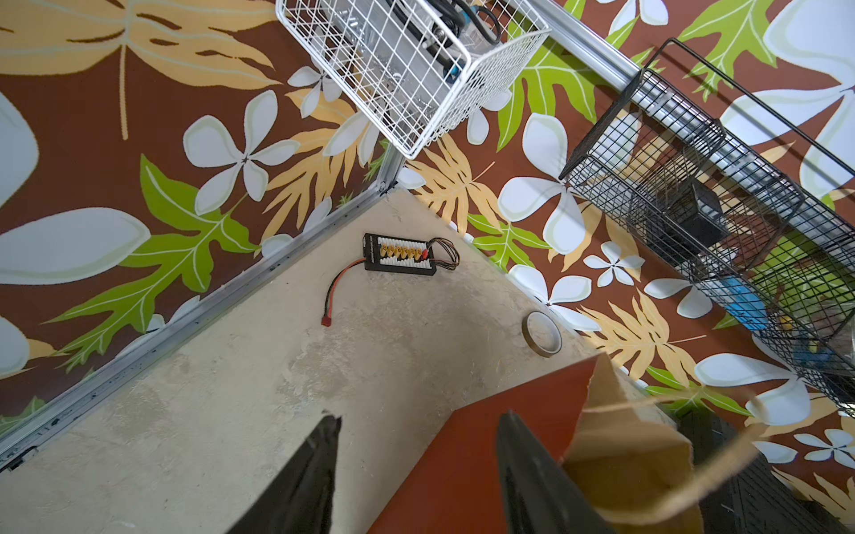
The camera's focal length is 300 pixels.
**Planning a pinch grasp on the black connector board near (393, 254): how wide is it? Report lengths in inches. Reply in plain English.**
Around 2.6 inches, I'd say.

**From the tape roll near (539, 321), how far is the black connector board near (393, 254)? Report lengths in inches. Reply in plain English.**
I get 13.2 inches.

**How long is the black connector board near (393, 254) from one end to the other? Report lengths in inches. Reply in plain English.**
Around 5.3 inches, longest side.

